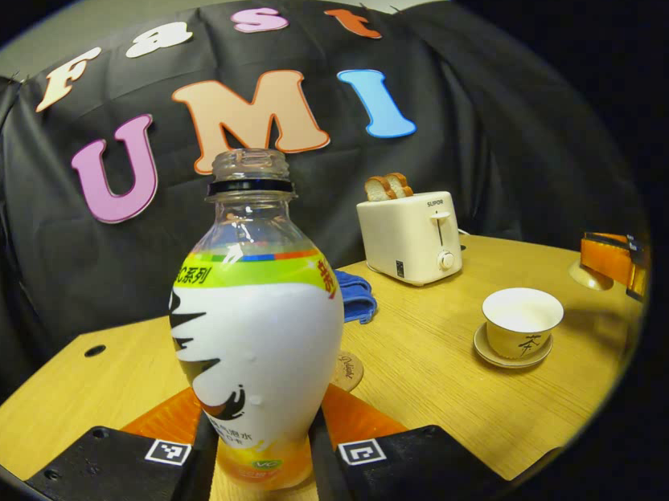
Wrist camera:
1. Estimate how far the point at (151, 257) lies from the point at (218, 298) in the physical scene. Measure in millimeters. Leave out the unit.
640
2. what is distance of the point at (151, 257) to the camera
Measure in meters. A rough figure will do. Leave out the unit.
0.54
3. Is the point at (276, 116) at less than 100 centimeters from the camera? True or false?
True
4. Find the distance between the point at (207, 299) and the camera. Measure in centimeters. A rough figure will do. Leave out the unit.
6
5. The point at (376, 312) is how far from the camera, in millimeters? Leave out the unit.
369
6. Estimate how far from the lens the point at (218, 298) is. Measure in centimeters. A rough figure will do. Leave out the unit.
6
